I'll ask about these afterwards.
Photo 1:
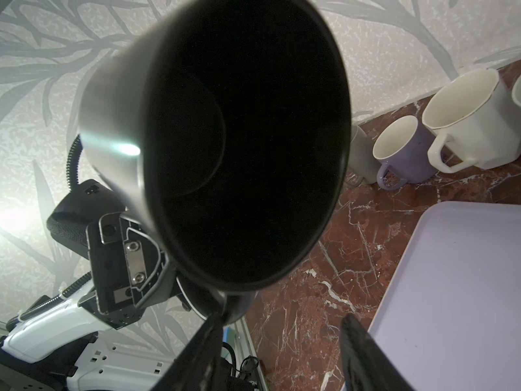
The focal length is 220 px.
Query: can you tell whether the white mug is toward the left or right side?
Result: Right
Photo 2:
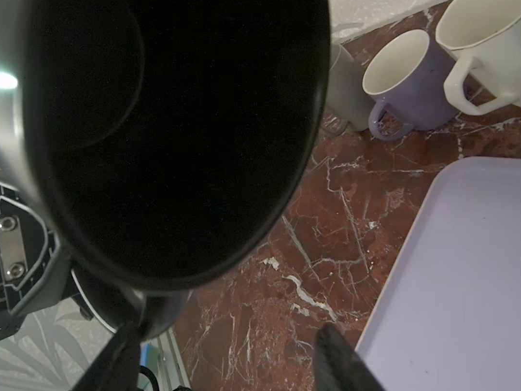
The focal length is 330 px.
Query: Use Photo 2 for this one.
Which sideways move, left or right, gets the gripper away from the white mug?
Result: Left
